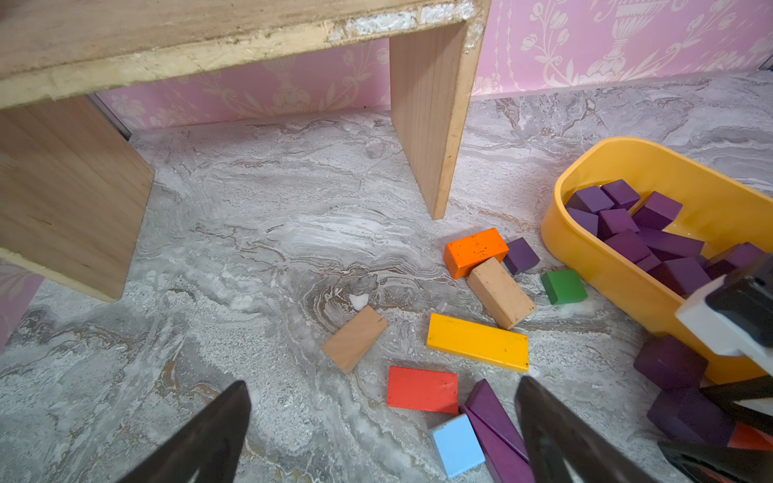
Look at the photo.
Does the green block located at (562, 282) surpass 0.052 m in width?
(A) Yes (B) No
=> (B) No
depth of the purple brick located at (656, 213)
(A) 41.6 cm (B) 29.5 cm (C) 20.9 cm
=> (B) 29.5 cm
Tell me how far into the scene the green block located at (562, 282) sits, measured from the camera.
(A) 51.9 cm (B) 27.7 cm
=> (B) 27.7 cm
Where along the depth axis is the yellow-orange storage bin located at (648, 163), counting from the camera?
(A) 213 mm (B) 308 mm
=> (B) 308 mm
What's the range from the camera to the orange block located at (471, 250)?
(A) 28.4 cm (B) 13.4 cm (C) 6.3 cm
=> (A) 28.4 cm
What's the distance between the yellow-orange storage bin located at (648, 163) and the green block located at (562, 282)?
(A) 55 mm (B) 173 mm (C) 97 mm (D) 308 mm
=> (B) 173 mm
